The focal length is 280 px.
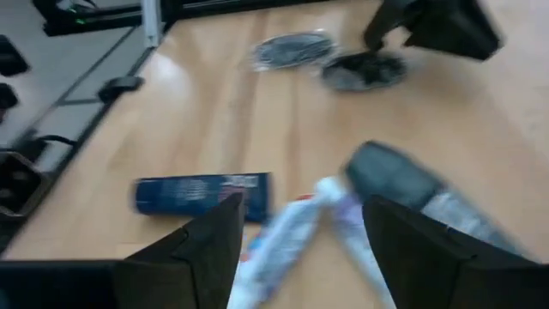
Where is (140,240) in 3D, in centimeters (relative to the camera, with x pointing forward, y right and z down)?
(21.4, -10.4, 6.5)

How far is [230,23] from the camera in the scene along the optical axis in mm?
504

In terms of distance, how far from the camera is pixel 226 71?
379mm

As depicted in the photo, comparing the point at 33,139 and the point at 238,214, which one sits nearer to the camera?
the point at 238,214

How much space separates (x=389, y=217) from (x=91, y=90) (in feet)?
1.470

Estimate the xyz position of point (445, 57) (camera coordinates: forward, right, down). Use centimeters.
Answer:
(33.1, 20.3, -11.8)

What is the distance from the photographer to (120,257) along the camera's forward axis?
204 mm

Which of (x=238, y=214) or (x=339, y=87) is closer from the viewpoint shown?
(x=238, y=214)

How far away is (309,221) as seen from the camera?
0.648 feet

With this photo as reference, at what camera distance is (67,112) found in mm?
365

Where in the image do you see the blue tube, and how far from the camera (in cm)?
(202, 195), 21.2 cm

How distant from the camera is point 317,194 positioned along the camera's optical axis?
0.678ft

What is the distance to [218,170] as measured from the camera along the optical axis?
253mm

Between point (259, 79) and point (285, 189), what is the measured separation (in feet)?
0.591

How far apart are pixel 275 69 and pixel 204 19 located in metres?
0.274

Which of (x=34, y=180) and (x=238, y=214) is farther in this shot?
(x=34, y=180)

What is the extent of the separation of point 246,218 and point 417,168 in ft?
0.401

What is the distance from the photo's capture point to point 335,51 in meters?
0.375

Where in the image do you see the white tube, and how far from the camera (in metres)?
(292, 231), 0.190 metres
